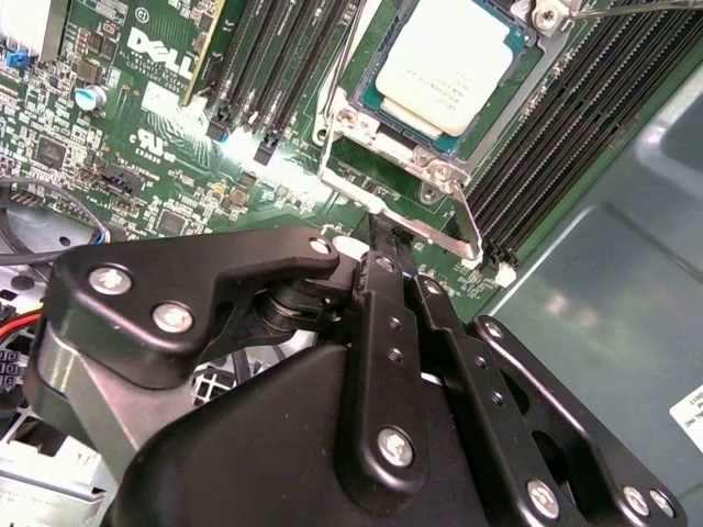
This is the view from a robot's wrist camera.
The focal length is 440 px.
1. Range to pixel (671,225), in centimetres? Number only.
15.7
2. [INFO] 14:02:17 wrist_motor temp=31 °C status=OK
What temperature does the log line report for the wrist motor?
31 °C
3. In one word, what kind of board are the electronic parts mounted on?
Motherboard
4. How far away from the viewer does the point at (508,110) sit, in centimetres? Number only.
18.2
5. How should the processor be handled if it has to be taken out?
Hold it by its edges and lift it straight up, without touching the contacts underneath.
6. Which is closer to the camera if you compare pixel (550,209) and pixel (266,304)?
pixel (266,304)
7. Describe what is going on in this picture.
A black gripper reaches over a green Dell circuit board inside an open computer. A processor sits in its socket near the top, with long black memory slots on both sides. Bare grey metal is visible on the right, and some wires are on the left.
